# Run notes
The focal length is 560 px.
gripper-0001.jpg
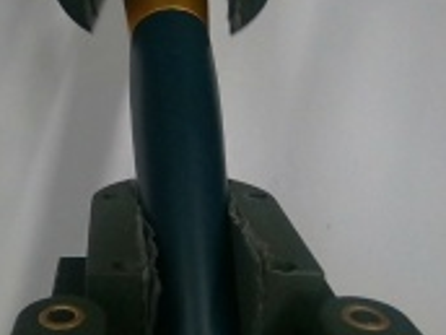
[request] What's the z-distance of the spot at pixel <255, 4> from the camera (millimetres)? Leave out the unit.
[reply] 119
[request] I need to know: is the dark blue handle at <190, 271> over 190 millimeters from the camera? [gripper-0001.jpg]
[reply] no
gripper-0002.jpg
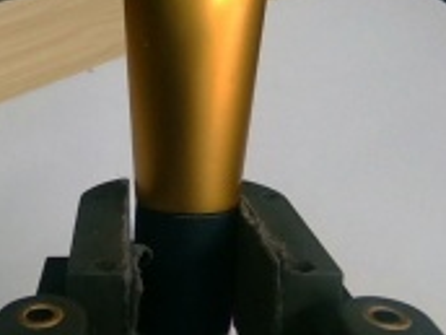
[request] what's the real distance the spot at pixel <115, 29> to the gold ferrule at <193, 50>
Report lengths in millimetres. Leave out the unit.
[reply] 319
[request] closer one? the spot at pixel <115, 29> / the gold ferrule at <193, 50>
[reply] gold ferrule at <193, 50>
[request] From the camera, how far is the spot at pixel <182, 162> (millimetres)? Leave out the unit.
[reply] 86
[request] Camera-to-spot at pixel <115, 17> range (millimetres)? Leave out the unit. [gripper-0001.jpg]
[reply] 211
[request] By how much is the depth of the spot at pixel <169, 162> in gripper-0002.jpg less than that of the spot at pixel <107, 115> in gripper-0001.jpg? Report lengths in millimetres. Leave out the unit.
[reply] 110
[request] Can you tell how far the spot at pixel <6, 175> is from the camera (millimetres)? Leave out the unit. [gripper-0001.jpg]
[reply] 184
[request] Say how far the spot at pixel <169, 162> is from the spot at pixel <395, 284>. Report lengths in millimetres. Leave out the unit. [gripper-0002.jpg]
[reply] 229
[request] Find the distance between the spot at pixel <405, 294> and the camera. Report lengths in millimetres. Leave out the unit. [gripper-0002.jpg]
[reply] 287
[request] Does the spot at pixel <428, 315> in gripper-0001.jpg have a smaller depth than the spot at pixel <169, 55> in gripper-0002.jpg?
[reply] no
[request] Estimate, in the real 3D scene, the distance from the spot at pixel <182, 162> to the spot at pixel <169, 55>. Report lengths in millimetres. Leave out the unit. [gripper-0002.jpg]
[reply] 16
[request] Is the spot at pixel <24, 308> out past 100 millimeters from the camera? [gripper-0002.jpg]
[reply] no
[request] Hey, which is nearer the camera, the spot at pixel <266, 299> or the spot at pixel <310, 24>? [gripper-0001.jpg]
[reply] spot at pixel <266, 299>
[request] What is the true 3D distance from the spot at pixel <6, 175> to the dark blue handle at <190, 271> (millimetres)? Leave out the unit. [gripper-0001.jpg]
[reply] 120
